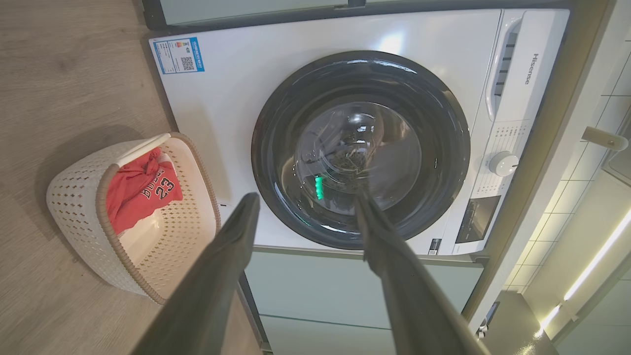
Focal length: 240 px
**Question:** Let me know the depth of the sticker near <178, 53>. Tell me briefly.
**Answer:** Maybe 54 centimeters.

**Question:** Identify whichever of the red garment near <143, 189> and the washing machine near <380, 104> lies farther from the camera. Tell me briefly.
**Answer:** The washing machine is more distant.

**Question:** Estimate the sticker near <178, 53>'s real width, not how big it looks in the image. Tell me briefly.
**Answer:** Close to 7 centimeters.

